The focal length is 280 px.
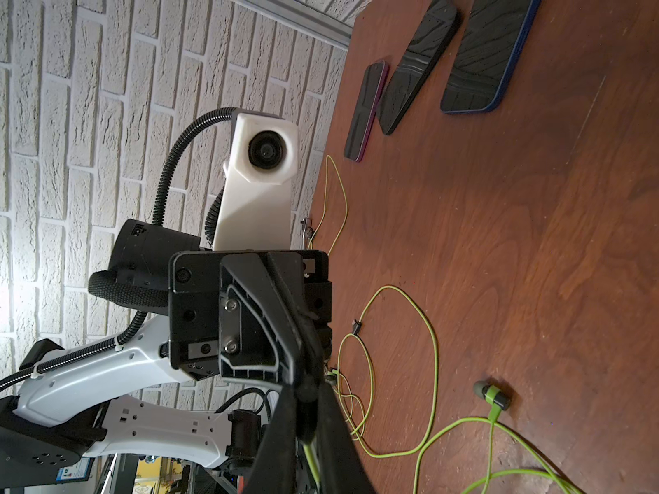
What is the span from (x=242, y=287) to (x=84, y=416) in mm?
382

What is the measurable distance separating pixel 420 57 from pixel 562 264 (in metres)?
0.273

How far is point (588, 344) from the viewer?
0.172 meters

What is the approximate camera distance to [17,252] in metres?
0.552

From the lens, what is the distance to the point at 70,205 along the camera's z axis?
56.0 cm

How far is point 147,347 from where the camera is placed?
259 mm

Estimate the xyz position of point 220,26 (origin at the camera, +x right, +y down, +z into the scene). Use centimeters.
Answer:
(-23.1, -43.2, 56.0)

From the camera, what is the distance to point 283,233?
18.3 centimetres

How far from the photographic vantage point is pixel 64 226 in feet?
1.867

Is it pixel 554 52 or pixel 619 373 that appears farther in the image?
pixel 554 52

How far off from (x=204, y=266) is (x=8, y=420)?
1.124 feet

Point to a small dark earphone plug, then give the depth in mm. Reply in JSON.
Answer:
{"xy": [305, 391], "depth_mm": 86}

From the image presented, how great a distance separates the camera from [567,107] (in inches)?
7.73

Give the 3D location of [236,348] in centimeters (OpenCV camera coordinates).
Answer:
(-4.9, 4.9, 14.2)

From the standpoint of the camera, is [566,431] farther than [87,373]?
No

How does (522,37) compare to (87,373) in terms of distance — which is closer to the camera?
(522,37)

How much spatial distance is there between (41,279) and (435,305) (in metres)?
0.815

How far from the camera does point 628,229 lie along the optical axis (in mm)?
163
